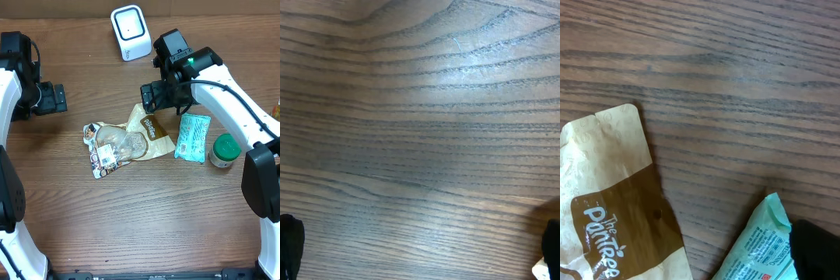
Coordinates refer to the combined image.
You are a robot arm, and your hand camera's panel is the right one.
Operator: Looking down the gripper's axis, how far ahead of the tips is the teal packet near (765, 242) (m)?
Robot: 0.043 m
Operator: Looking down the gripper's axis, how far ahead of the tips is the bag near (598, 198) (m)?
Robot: 0.052 m
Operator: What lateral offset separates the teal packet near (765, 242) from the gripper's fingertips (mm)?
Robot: Right: 59 mm
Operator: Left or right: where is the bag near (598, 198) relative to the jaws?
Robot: Left
